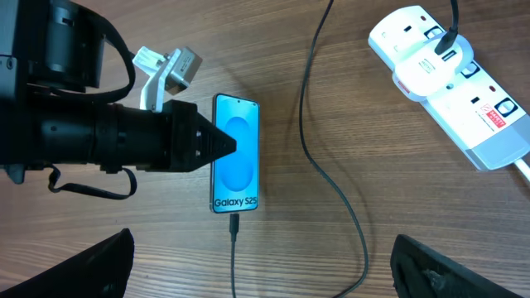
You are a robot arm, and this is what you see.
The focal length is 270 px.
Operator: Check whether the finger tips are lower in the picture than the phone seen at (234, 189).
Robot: Yes.
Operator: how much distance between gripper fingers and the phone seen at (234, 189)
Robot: 246 mm.
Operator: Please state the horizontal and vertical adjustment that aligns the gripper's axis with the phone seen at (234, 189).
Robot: 36 mm left and 116 mm down.
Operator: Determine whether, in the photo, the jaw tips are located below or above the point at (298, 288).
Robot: Above.
